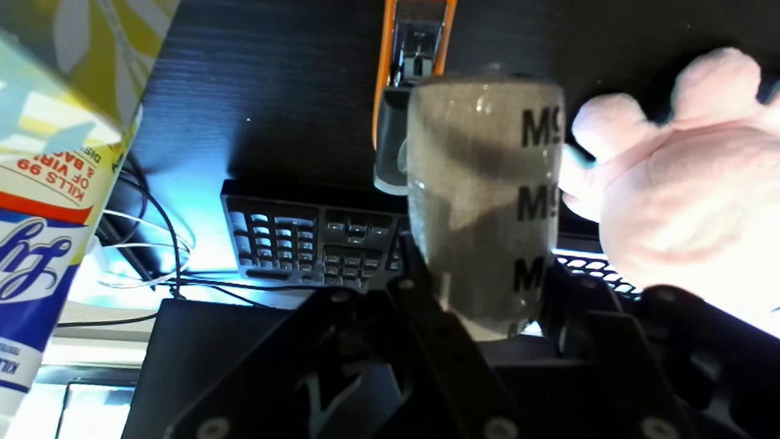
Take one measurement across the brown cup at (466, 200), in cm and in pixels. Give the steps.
Real size ~ 4.7 cm
Opposite edges: (408, 197), (558, 207)
Size in pixels = sqrt((558 - 408)**2 + (207 - 197)**2) = 150 px
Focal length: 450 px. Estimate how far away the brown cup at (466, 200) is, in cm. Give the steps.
Depth = focal length * real size / size in pixels = 450 * 4.7 / 150 = 14.1 cm
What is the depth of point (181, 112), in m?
0.310
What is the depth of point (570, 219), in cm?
40.0
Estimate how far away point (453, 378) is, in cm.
8.2
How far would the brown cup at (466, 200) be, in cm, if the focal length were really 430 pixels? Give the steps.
Depth = focal length * real size / size in pixels = 430 * 4.7 / 150 = 13.5 cm
